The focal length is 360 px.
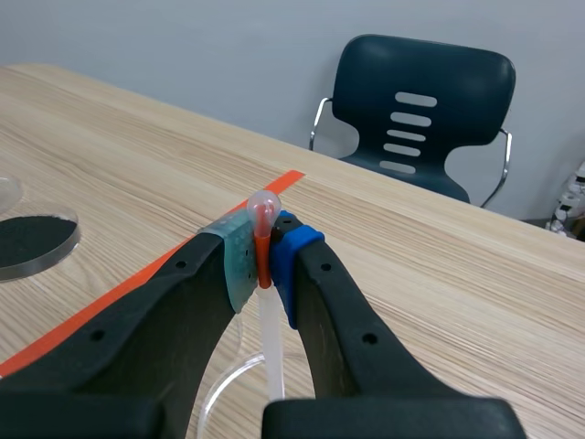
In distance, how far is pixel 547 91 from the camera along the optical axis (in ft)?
3.579

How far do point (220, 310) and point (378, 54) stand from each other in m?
0.951

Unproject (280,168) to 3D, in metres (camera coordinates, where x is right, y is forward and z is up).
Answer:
(-0.022, 0.442, 0.060)

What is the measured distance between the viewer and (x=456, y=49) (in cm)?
87.7

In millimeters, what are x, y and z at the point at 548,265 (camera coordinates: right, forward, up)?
(236, 332, -45)

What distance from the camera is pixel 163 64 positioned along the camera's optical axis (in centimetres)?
96.1

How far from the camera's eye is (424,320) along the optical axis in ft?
0.875

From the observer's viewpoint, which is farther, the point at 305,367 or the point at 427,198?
the point at 427,198

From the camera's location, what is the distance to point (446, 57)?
87.6 centimetres

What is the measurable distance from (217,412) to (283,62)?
3.151ft

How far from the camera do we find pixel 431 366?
9.25 inches

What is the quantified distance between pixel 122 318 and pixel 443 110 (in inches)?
38.99

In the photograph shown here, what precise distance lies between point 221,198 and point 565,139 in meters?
1.325

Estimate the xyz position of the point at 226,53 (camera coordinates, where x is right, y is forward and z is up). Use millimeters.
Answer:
(-195, 965, 446)

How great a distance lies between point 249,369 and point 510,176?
53.97 inches

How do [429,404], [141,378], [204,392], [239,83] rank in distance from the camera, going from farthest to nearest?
[239,83] → [204,392] → [141,378] → [429,404]

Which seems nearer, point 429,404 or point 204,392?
point 429,404

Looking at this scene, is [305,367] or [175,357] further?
[305,367]

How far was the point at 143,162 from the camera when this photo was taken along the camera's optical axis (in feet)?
1.391

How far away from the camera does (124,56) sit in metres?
0.933

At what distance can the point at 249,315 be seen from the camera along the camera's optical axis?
253 mm

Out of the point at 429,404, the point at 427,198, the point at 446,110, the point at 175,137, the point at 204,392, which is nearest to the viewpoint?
the point at 429,404

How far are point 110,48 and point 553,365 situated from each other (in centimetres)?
108.9
